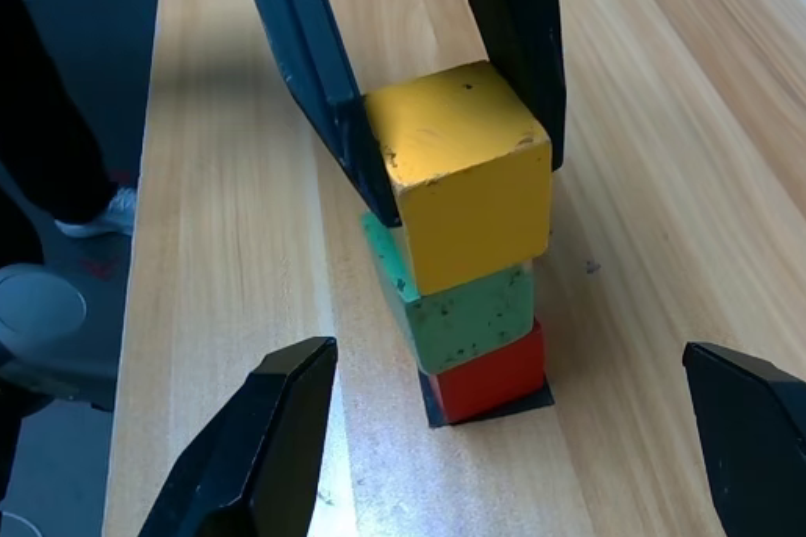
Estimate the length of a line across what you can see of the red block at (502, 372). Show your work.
True size ≈ 4.3 cm
Edges: (437, 406), (543, 352)
Apparent size = sqrt((543 - 437)^2 + (406 - 352)^2) = 119 px
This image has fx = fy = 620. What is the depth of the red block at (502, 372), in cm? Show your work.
Distance = focal length * true size / apparent size = 620 * 4.3 / 119 = 22.4 cm
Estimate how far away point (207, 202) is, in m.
0.312
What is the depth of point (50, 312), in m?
0.422
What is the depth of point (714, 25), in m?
0.364
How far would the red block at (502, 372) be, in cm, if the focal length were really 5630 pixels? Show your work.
Distance = focal length * true size / apparent size = 5630 * 4.3 / 119 = 203.4 cm
